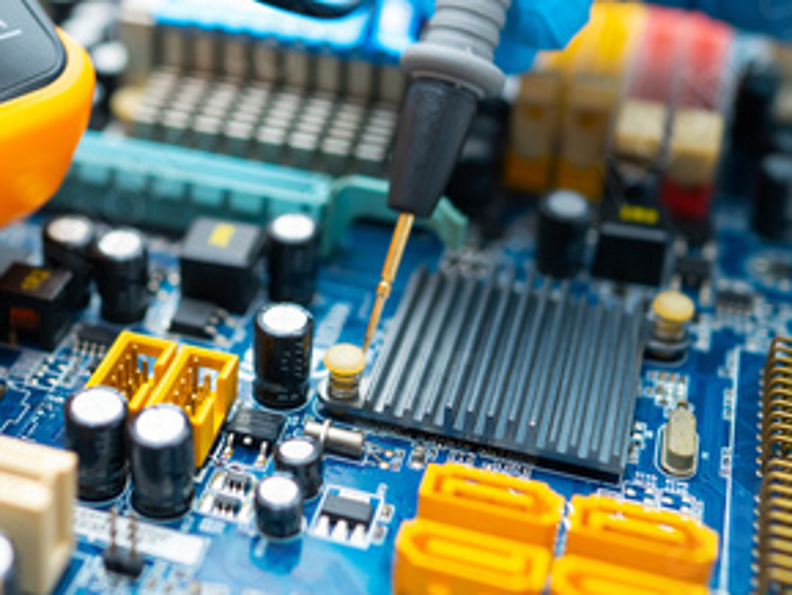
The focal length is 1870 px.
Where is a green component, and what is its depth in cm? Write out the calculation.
Location: (223, 193)
Edges: (69, 171), (464, 220)
Span in the image = sqrt((464 - 69)^2 + (220 - 171)^2) = 398 px
Real span ≈ 5.9 cm
Depth = focal length * real span / span in the image = 1870 * 5.9 / 398 = 27.7 cm
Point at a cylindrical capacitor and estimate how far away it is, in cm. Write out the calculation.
Location: (163, 462)
Edges: (160, 404), (163, 516)
Span in the image = sqrt((163 - 160)^2 + (516 - 404)^2) = 112 px
Real span ≈ 1.3 cm
Depth = focal length * real span / span in the image = 1870 * 1.3 / 112 = 21.7 cm
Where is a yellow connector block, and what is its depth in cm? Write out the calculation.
Location: (642, 538)
Edges: (571, 522), (716, 555)
Span in the image = sqrt((716 - 571)^2 + (555 - 522)^2) = 149 px
Real span ≈ 1.7 cm
Depth = focal length * real span / span in the image = 1870 * 1.7 / 149 = 21.3 cm
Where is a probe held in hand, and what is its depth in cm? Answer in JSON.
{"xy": [469, 23], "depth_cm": 23.7}
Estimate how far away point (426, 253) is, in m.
0.280
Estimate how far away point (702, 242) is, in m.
0.283
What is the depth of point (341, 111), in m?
0.294
